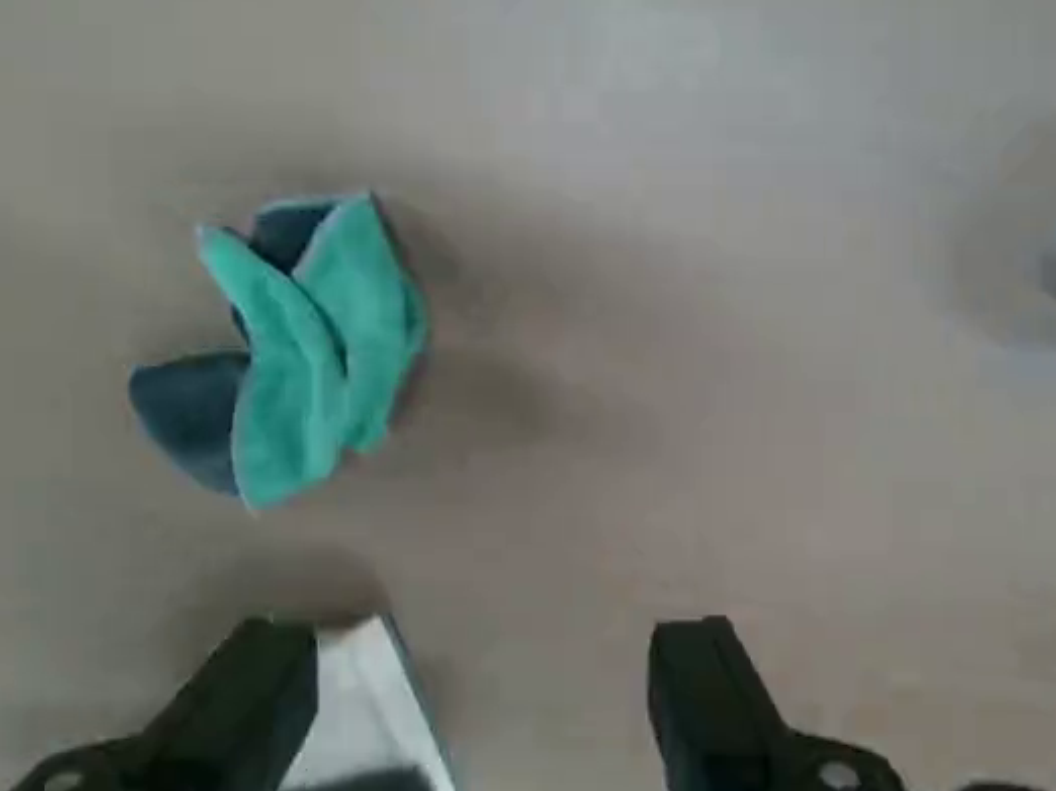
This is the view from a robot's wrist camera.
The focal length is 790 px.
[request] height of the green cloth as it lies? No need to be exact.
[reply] approx. 5 cm
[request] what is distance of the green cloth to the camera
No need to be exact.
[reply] approx. 32 cm
